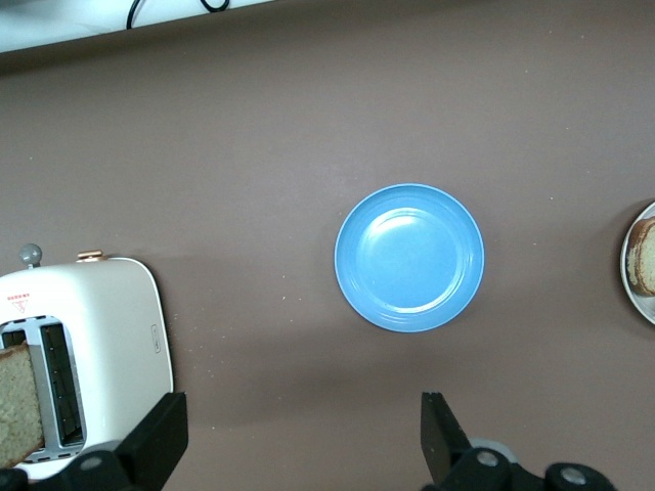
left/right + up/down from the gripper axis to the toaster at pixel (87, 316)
left by 24.8 cm, down by 3.1 cm

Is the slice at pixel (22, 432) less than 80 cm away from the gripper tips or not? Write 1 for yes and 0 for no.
1

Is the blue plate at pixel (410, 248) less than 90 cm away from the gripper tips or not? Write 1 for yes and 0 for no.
1

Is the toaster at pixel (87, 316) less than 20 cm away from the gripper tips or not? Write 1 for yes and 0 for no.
0

